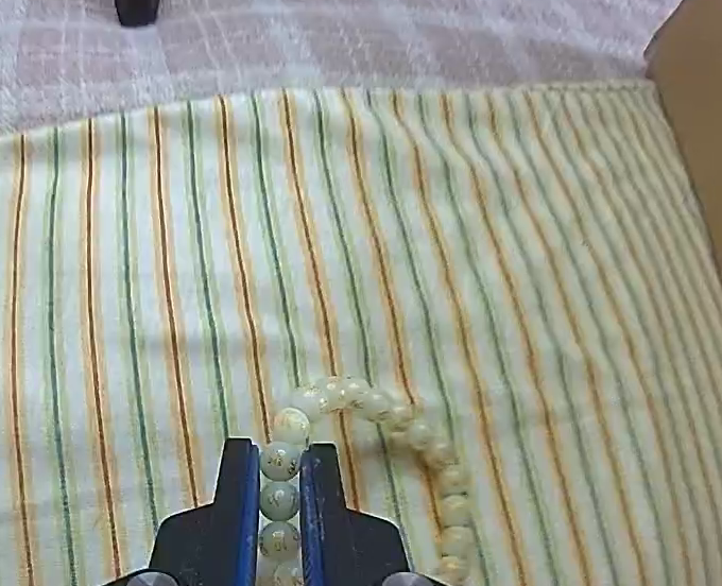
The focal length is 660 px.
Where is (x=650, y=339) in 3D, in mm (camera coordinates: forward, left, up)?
(193, -92, -14)

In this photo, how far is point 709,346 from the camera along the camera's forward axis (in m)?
0.201

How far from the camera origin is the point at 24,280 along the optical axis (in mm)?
141

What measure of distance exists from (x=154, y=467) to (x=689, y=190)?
219 mm

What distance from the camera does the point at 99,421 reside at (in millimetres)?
133

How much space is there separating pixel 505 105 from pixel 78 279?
0.499 ft

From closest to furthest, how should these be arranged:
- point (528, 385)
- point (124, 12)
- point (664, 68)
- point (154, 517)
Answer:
point (154, 517) → point (528, 385) → point (124, 12) → point (664, 68)

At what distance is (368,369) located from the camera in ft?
0.525

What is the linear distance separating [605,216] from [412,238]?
0.076 meters

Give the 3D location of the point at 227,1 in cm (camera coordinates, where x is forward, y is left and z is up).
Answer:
(21.1, 4.5, 10.3)

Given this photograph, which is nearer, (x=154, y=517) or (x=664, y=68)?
(x=154, y=517)

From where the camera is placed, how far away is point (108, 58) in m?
0.184

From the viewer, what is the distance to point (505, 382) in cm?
17.0

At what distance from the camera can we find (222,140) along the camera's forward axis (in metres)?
0.175

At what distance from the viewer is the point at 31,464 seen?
0.407 feet

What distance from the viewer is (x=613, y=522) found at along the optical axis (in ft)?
0.529

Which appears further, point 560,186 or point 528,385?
point 560,186

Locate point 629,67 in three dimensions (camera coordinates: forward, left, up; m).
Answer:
(0.270, -0.125, 0.101)

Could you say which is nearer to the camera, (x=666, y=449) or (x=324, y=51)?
(x=666, y=449)

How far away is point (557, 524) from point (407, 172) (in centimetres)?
10.7

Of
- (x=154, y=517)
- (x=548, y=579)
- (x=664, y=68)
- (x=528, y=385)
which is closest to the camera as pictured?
(x=154, y=517)

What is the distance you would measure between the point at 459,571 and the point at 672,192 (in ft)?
0.549

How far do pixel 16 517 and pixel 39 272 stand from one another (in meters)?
0.059
